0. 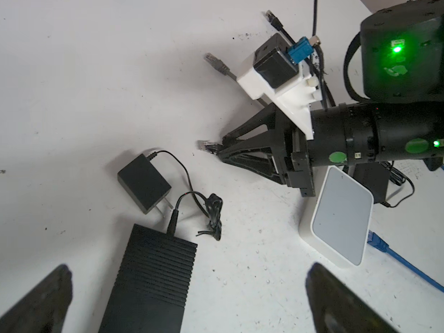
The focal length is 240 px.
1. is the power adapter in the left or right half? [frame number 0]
left
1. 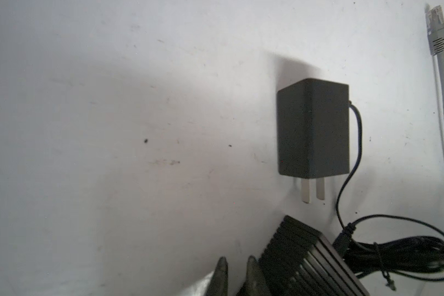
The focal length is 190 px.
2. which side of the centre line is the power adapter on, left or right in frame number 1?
right
